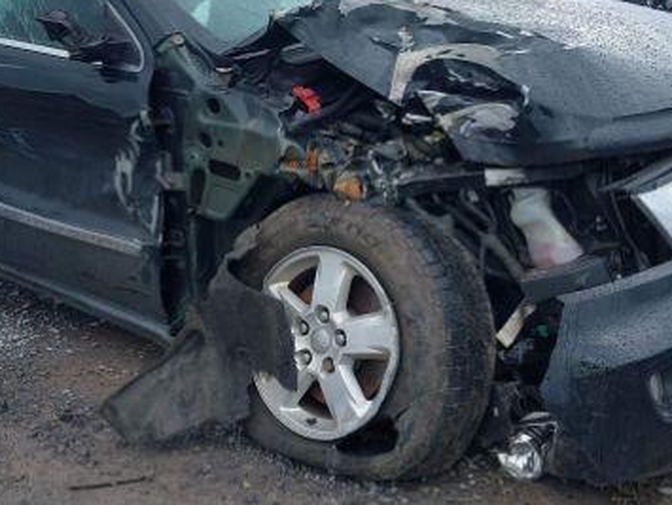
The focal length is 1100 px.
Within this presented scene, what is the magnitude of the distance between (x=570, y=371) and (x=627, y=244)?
1.61 ft

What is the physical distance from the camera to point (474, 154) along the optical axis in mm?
2982

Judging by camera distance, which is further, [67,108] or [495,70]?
[67,108]

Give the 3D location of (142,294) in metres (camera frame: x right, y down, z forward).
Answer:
(-0.66, 0.14, 3.73)

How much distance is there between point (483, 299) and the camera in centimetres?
307

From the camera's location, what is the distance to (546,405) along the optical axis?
9.49ft

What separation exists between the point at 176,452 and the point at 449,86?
4.80ft

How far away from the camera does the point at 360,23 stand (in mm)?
3376

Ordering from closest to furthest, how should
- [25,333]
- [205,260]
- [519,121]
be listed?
[519,121]
[205,260]
[25,333]

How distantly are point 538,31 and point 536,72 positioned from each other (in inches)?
15.1

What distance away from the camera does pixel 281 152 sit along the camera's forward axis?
3283mm

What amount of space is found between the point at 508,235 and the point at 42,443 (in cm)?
169

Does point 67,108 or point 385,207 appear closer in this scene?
point 385,207

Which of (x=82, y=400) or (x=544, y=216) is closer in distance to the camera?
(x=544, y=216)

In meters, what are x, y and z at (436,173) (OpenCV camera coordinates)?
(0.28, -0.23, 3.12)

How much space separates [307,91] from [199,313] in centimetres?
78

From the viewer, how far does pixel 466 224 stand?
3204mm

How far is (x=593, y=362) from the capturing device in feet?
9.23

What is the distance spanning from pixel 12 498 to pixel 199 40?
155 centimetres

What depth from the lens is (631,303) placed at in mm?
2883

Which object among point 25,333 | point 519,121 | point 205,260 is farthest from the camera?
point 25,333

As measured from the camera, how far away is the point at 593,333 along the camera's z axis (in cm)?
285

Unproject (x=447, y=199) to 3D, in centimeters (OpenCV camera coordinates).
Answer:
(32, -16, 321)
